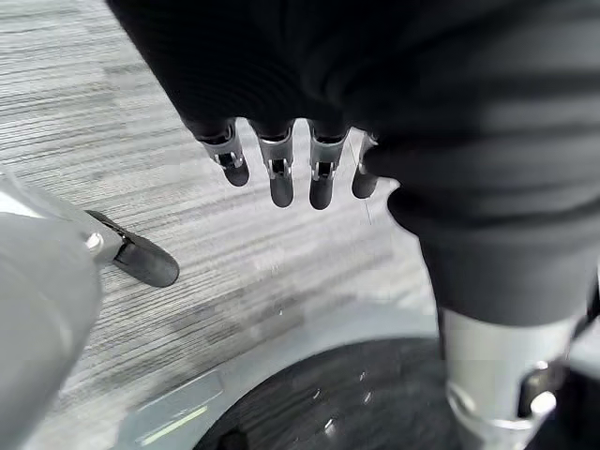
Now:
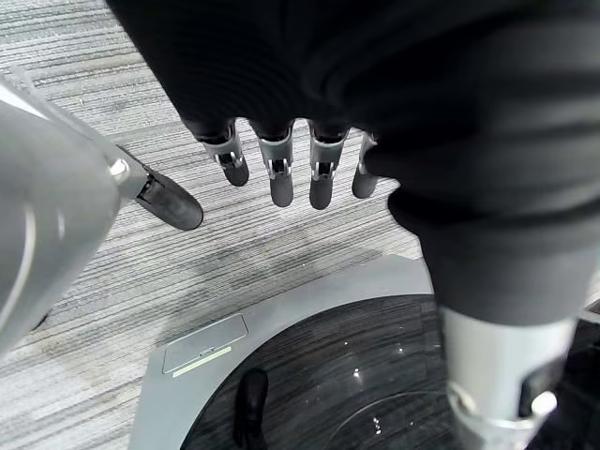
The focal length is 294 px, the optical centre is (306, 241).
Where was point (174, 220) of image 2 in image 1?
[150, 278]
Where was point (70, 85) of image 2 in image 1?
[51, 160]
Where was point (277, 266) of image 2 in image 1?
[254, 317]
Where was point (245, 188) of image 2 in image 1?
[220, 243]
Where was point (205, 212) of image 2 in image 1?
[181, 268]
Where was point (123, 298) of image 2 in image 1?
[94, 362]
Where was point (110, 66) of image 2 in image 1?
[89, 141]
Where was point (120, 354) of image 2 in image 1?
[88, 424]
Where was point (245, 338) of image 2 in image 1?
[221, 396]
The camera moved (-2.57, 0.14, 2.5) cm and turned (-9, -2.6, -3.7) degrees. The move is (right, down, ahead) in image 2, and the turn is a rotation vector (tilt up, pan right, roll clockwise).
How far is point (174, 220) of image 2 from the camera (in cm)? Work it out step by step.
Match in image 1: (150, 278)
Lens distortion: small
Corrected for the turn = (150, 278) rotated by (9, 2.6, 3.7) degrees = (167, 222)
Shift in x = 167 - 174 = -7 px, too small to triangulate
Depth by eye ≈ 49.9 cm
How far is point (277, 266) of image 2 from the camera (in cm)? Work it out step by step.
Match in image 1: (254, 317)
Lens distortion: small
Corrected for the turn = (254, 317) rotated by (9, 2.6, 3.7) degrees = (266, 266)
Shift in x = 266 - 277 = -11 px
Pixels from centre = 266 - 306 = -40 px
Depth = (focal length × move right - pixels from centre × move ahead) / shift = (294 × (-2.57) - (-40) × 2.5) / (-11) = (-755.58 - (-100)) / (-11) = -655.58 / (-11) = 59.6 cm
